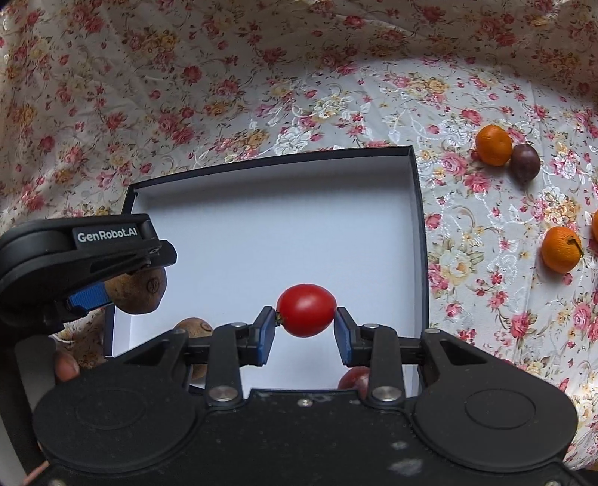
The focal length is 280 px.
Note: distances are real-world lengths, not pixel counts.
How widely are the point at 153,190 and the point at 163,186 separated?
0.021m

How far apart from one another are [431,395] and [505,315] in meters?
0.193

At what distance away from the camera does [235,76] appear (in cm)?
31.0

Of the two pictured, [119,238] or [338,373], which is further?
[338,373]

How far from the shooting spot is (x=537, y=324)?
172mm

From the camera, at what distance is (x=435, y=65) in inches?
10.94

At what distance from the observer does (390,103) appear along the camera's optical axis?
27.5 centimetres

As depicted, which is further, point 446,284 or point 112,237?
point 446,284

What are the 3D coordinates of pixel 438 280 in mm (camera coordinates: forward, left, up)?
(211, -108, -29)

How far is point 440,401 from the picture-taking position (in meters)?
0.050

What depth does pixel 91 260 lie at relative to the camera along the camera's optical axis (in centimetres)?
8.3

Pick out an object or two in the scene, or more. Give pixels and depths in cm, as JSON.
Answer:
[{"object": "box", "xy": [419, 209], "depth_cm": 19.6}, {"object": "flowered cloth", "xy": [224, 94], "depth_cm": 31.8}, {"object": "small red tomato", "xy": [305, 310], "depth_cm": 12.2}, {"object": "dark purple fruit", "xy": [525, 163], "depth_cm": 19.2}]

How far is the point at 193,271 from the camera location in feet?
0.891

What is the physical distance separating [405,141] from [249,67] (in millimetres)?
224

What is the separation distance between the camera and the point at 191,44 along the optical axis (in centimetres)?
26.3

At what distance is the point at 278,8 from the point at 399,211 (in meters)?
0.288

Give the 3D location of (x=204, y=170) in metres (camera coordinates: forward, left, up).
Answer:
(0.258, 0.102, 0.075)

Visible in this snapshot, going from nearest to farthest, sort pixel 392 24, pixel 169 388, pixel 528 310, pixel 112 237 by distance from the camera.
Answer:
1. pixel 169 388
2. pixel 112 237
3. pixel 528 310
4. pixel 392 24
